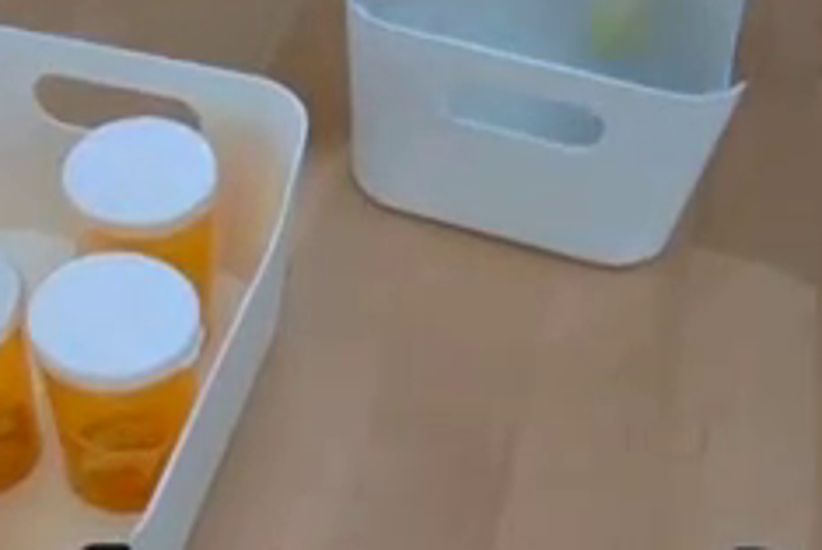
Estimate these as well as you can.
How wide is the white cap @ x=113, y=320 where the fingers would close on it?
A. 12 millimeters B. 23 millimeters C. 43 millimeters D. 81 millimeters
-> C
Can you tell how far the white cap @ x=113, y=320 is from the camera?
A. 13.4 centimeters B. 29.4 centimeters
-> B
